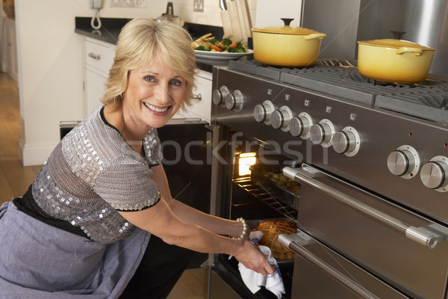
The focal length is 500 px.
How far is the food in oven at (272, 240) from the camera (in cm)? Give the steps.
Endpoints: (252, 230), (297, 230)
True span ≈ 14.8 cm
Span in pixels = 297 - 252 = 45 px
Distance from the camera = focal length · true span / span in pixels = 500 · 14.8 / 45 = 164.4 cm
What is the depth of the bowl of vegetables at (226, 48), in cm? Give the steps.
Endpoints: (191, 44), (253, 51)
True span ≈ 26.6 cm
Span in pixels = √((253 - 191)² + (51 - 44)²) = 62 px
Distance from the camera = focal length · true span / span in pixels = 500 · 26.6 / 62 = 214.5 cm
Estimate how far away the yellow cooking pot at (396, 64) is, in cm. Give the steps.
Endpoints: (357, 55), (431, 63)
True span ≈ 19.0 cm
Span in pixels = √((431 - 357)² + (63 - 55)²) = 74 px
Distance from the camera = focal length · true span / span in pixels = 500 · 19.0 / 74 = 128.4 cm
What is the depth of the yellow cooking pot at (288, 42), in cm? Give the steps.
Endpoints: (252, 36), (326, 36)
True span ≈ 22.5 cm
Span in pixels = 326 - 252 = 74 px
Distance from the camera = focal length · true span / span in pixels = 500 · 22.5 / 74 = 152.0 cm
